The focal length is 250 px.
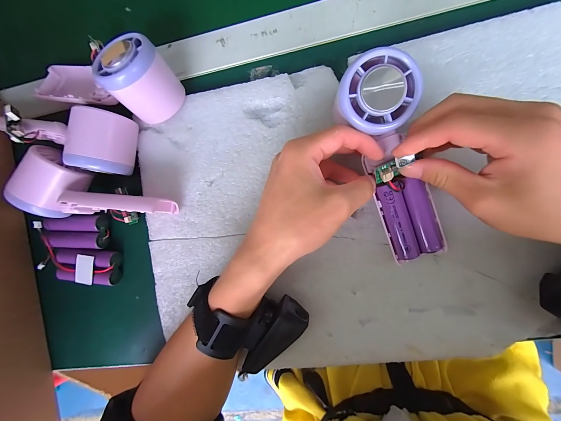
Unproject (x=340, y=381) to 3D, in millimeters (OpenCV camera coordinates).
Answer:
(83, 238, 341)

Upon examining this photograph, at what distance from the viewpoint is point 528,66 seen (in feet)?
0.664

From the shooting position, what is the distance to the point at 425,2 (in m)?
0.223

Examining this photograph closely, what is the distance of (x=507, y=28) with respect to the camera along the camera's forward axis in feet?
0.670

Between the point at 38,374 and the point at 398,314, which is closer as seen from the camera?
the point at 398,314

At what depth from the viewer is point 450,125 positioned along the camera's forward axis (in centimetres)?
15.0

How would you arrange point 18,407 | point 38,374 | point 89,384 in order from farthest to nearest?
point 89,384
point 38,374
point 18,407

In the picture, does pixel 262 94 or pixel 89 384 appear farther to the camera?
pixel 89 384

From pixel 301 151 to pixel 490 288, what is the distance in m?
0.204

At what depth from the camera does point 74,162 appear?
0.742ft

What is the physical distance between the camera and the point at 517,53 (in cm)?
20.3

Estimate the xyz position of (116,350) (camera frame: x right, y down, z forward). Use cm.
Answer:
(-18.6, 15.8, 27.8)

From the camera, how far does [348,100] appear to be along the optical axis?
0.574 feet

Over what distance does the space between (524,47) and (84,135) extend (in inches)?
15.40

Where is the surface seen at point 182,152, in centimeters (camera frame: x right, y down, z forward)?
(-10.0, -5.9, 25.1)

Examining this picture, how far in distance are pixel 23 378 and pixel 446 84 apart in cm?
50.9

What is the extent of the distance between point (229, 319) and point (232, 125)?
175mm

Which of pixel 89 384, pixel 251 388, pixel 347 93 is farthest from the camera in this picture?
pixel 251 388

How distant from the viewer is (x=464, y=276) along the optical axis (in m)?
0.217

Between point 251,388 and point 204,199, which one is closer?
point 204,199

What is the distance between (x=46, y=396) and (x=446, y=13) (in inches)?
22.53

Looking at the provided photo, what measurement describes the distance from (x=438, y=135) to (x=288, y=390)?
1.291 ft

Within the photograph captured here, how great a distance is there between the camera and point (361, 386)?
13.03 inches
